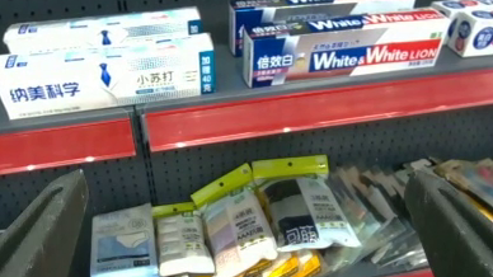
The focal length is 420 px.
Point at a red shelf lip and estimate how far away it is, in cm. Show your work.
Location: (211, 123)
Opposite edges: (382, 82), (387, 116)
Apparent size = √((387 - 382)² + (116 - 82)²) = 34 px
True size ≈ 3.8 cm
Depth = focal length × true size / apparent size = 420 × 3.8 / 34 = 46.9 cm
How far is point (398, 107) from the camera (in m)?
0.468
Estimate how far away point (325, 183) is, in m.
0.827
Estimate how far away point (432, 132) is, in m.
0.922
